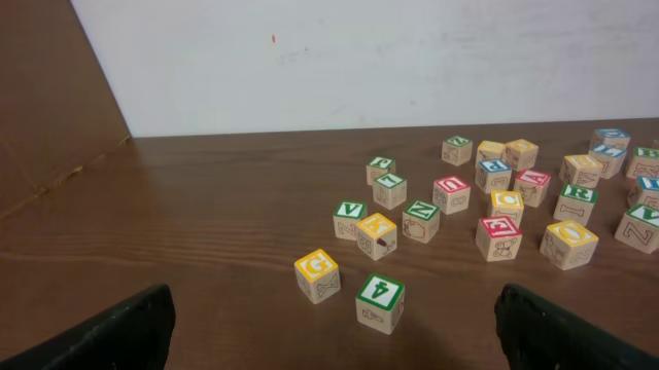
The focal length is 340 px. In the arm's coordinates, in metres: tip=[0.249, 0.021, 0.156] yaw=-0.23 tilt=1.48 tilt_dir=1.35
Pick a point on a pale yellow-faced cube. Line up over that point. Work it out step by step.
Pale yellow-faced cube: pixel (580, 174)
Spot straight below the gripper: below the picture
Offset right in the picture ≈ 0.281 m
Offset up in the picture ≈ 0.275 m
Picture right, in the arm's axes = (cos(yaw), sin(yaw)) = (cos(-0.23), sin(-0.23)) = (0.974, -0.228)
Picture up, in the arm's axes = (-sin(yaw), cos(yaw)) = (0.228, 0.974)
Move = offset right × picture right + offset up × picture up = 0.281 × (0.974, -0.228) + 0.275 × (0.228, 0.974) = (0.336, 0.204) m
Target = tip + move = (0.249, 0.021) + (0.336, 0.204) = (0.585, 0.225) m
Length of the move = √(0.336² + 0.204²) = 0.393 m
Lined up before the move (within 0.02 m)? 0.393 ≥ 0.02, so no
